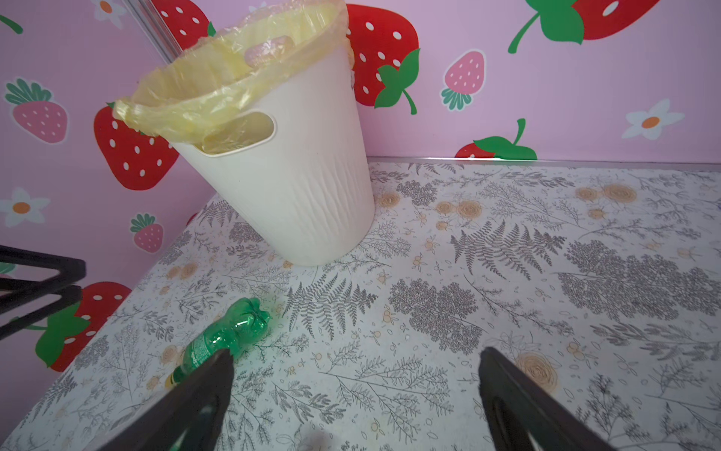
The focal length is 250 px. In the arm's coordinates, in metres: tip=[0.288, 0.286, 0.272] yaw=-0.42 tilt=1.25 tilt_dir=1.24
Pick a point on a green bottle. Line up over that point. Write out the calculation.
Green bottle: pixel (239, 329)
Going straight down, the gripper lands at: (417, 441)
Gap right in the image ≈ -0.217 m
Gap up in the image ≈ 0.114 m
Image right, in the arm's axes = (cos(yaw), sin(yaw)) = (cos(-0.42), sin(-0.42)) = (0.913, -0.408)
Image up, in the arm's axes = (-sin(yaw), cos(yaw)) = (0.408, 0.913)
Move = gap right × image right + gap up × image up = -0.217 × (0.913, -0.408) + 0.114 × (0.408, 0.913) = (-0.152, 0.193) m
Goal = tip + move = (0.288, 0.286) + (-0.152, 0.193) = (0.136, 0.479) m
Length of the move = √((-0.152)² + 0.193²) = 0.246 m
Lined up already (within 0.02 m)? 0.246 ≥ 0.02, so no
